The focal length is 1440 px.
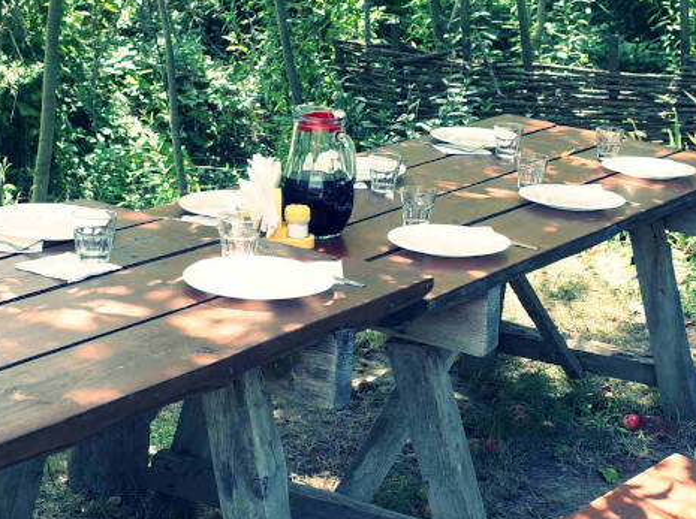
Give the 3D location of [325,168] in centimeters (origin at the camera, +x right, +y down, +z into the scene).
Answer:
(-4, -18, 284)

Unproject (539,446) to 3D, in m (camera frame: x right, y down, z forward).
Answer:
(0.53, 0.52, 3.97)

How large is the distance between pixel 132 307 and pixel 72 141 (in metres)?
3.81

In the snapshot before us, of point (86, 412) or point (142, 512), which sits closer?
point (86, 412)

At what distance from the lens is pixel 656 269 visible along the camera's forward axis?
4.09m

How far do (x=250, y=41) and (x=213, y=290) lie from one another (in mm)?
4408

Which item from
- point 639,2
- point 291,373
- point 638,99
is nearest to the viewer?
point 291,373

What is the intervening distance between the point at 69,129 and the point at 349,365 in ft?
12.5

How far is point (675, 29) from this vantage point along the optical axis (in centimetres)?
676

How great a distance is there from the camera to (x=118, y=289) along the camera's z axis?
253 cm

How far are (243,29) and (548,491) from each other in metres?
4.15

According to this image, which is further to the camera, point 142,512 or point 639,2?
point 639,2

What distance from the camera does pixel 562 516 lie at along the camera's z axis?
11.8 feet

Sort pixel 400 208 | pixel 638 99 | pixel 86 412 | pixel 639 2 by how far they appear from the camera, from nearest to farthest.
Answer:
pixel 86 412 → pixel 400 208 → pixel 638 99 → pixel 639 2

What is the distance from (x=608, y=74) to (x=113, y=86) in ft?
7.03

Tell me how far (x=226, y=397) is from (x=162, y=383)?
0.38m

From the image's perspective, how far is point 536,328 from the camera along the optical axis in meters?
4.53

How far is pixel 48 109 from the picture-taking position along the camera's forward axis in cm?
477

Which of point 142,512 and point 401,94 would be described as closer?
point 142,512

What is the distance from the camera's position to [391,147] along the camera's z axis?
400 cm

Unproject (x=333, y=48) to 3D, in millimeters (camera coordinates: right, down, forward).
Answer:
(-68, -962, 6527)

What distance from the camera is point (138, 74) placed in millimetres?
6526

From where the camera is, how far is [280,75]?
20.9 ft
